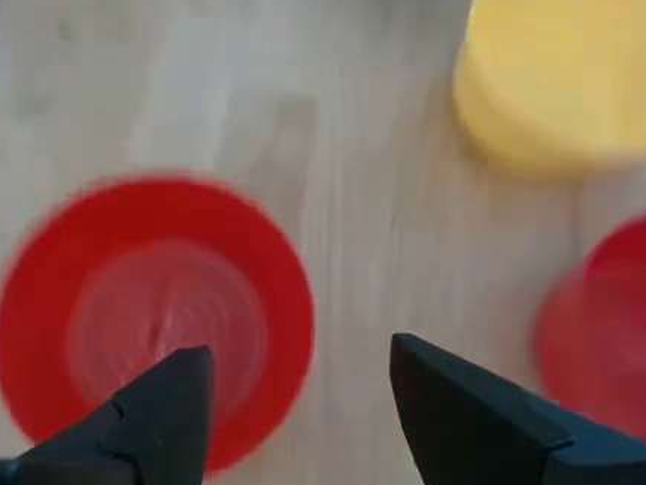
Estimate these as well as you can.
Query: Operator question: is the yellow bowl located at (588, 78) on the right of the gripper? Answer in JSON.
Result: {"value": true}
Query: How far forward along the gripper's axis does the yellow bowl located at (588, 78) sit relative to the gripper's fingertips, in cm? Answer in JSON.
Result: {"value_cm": 19.1}
